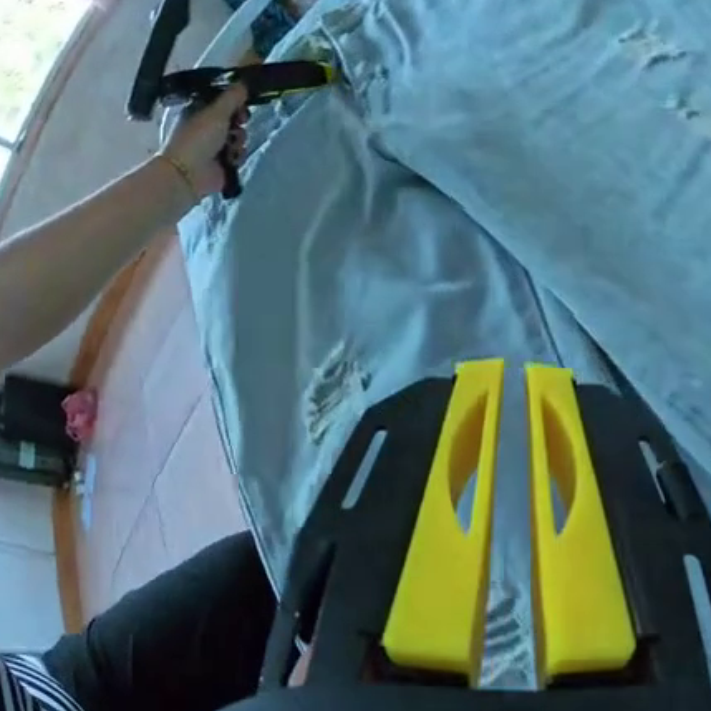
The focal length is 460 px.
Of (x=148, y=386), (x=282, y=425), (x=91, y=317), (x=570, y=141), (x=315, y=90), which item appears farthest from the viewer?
(x=91, y=317)

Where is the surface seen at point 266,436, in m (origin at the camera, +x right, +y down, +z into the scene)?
(-0.083, 0.071, 0.424)

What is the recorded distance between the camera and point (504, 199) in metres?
0.303

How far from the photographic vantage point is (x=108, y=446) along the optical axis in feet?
9.925

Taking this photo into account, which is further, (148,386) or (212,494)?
(148,386)

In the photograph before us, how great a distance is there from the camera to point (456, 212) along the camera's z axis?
1.078 ft

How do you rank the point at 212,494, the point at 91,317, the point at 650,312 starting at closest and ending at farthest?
1. the point at 650,312
2. the point at 212,494
3. the point at 91,317

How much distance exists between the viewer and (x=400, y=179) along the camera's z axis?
375 millimetres

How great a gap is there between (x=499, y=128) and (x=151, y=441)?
8.398ft

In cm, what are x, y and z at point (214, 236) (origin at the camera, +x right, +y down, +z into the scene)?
(-18.4, -14.9, 58.9)

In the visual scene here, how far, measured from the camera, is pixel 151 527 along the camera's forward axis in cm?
233.2

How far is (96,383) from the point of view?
11.447 feet

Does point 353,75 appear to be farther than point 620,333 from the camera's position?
Yes

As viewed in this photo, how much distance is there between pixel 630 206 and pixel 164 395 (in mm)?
2539

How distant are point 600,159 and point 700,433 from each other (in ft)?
0.654

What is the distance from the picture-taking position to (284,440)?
15.95 inches

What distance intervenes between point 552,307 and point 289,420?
0.244 meters

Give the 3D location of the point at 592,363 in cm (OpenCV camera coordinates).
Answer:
(12.9, 0.4, 23.1)

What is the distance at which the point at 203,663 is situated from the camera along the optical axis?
1.305 feet

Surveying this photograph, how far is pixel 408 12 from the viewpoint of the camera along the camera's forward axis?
495 millimetres

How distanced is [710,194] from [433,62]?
342mm

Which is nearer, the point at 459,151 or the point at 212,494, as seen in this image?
the point at 459,151

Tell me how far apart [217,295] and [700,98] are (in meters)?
0.510
